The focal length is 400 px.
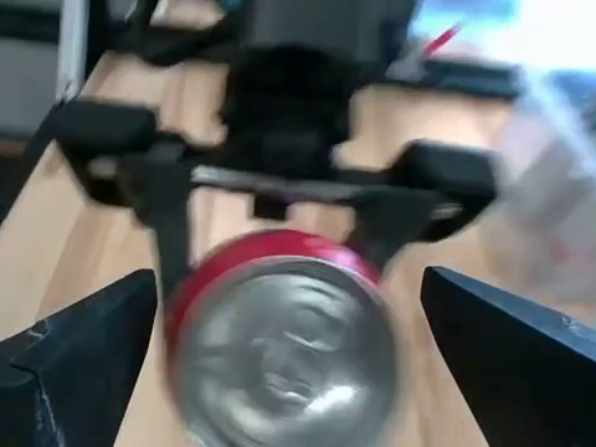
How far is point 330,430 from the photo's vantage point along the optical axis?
101mm

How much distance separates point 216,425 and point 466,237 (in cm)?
38.8

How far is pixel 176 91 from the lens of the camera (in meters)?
0.52

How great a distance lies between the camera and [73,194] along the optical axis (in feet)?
1.25

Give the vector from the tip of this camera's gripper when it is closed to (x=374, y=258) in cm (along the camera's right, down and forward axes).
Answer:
(3.0, -0.4, 5.6)

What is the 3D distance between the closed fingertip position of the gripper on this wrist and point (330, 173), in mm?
83

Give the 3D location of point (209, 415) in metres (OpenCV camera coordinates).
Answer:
(-0.022, 0.047, 0.098)

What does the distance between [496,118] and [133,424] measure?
23.00 inches

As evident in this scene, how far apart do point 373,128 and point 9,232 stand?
0.42m

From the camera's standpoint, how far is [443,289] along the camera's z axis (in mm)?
108

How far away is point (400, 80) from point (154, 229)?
0.52 m

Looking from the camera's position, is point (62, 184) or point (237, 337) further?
point (62, 184)

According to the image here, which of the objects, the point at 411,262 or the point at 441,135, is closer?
the point at 411,262

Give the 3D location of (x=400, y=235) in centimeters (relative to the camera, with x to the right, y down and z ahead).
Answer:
(4.1, 0.5, 16.7)

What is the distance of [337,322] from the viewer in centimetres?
10.5

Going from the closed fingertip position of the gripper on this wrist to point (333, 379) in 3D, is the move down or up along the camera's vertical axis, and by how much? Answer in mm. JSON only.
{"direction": "down", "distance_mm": 21}

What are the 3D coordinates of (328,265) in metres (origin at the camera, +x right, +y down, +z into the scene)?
(0.008, 0.011, 0.106)

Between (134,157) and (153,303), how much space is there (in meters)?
0.07

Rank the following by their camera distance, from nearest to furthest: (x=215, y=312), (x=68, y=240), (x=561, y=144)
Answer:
(x=215, y=312) → (x=561, y=144) → (x=68, y=240)

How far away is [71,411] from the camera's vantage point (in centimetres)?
6.4

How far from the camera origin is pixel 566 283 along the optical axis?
1.212 feet

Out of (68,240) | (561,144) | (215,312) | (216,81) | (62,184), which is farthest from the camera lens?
(216,81)

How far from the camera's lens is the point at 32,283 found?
12.40 inches

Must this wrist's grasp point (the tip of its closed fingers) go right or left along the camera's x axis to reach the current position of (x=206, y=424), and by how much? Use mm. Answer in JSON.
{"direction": "left", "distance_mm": 23}

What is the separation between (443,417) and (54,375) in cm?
31.5

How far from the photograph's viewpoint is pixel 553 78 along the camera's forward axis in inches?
14.63

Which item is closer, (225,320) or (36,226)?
(225,320)
